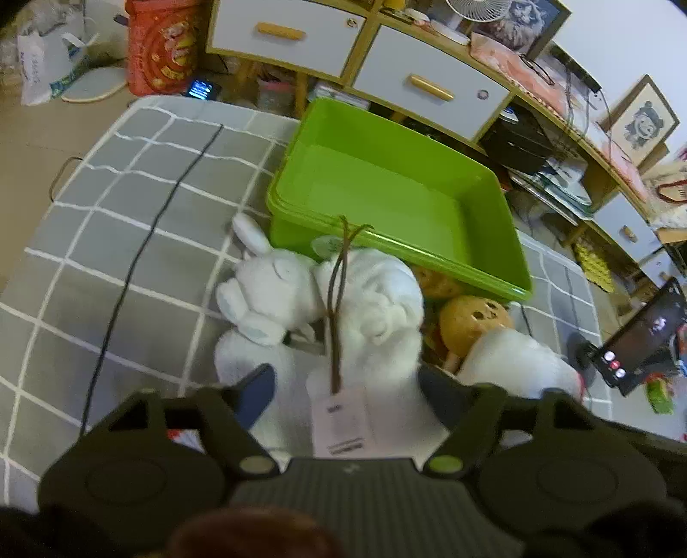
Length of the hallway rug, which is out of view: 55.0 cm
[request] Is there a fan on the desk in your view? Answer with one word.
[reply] Yes
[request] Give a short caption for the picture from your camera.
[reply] Plush toys beside an empty green bin
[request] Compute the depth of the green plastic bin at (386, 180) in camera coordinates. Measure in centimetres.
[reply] Roughly 38.8 centimetres.
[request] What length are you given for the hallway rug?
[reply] 55.0 cm
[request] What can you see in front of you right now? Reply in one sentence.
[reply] I see an empty green plastic bin and several plush toys, most of them white, on a grey surface with a white grid pattern, with a desk with white drawers behind them and dark gripper parts at the bottom of the view.
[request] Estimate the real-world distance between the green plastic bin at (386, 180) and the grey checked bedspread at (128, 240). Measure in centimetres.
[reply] Roughly 30.4 centimetres.
